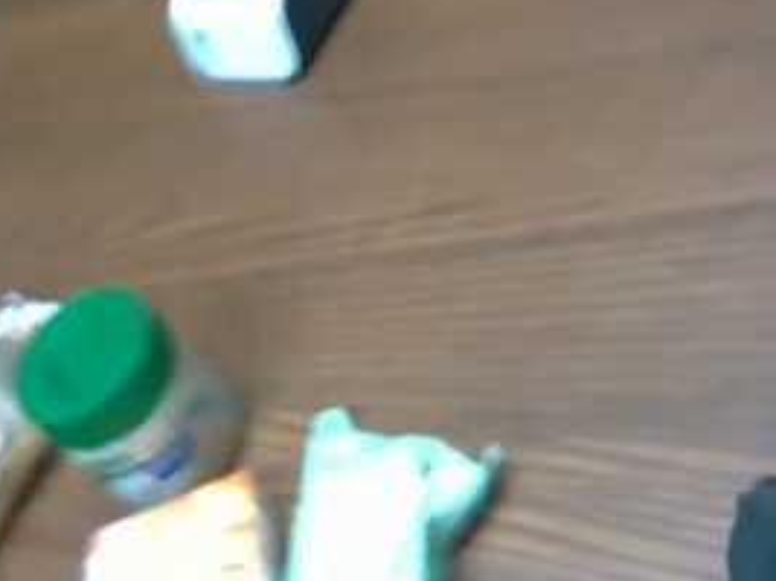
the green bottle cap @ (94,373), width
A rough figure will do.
6 centimetres
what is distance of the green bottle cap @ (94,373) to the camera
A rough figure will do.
37 centimetres
